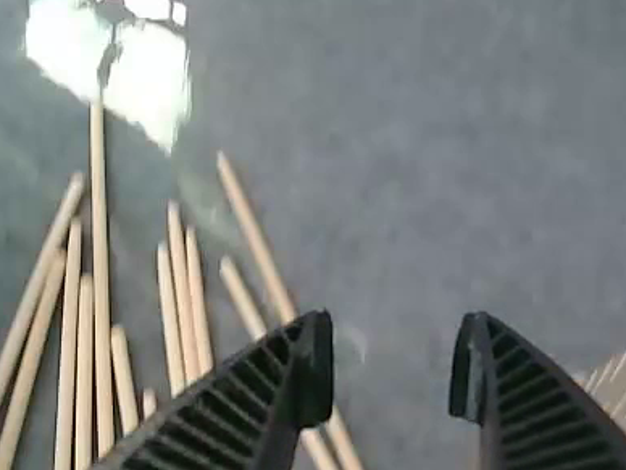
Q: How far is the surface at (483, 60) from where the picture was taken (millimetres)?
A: around 392 millimetres
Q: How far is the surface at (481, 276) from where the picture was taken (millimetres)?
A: around 331 millimetres
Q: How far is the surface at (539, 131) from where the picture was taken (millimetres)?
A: around 369 millimetres
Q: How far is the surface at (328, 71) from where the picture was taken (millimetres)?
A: around 389 millimetres
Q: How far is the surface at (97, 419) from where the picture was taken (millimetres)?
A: around 309 millimetres
